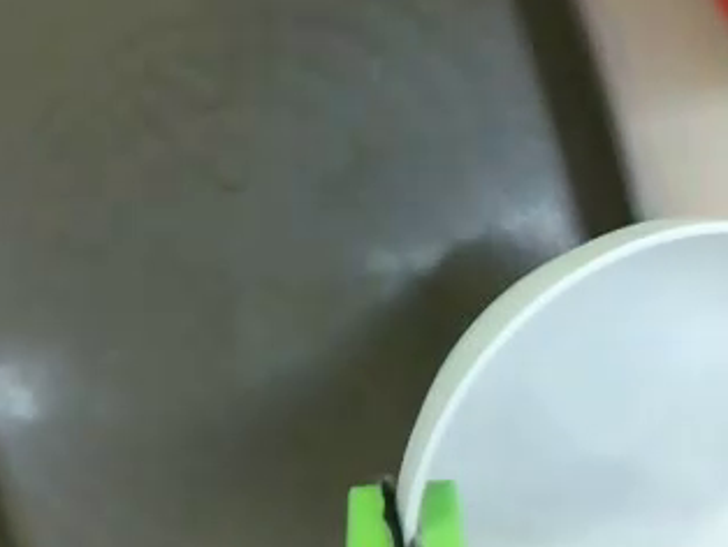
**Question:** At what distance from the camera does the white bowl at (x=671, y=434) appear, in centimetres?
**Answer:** It's about 16.5 cm away.

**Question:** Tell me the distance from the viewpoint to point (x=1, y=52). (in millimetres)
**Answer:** Somewhere near 307 mm.

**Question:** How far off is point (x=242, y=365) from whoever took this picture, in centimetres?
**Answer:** I'd say 30.4 cm.

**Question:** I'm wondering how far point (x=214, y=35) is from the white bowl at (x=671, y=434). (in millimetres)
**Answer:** My estimate is 218 mm.

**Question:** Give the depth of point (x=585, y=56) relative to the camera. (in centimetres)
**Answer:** It's roughly 26.9 cm from the lens.

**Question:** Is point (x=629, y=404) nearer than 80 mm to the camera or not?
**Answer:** no

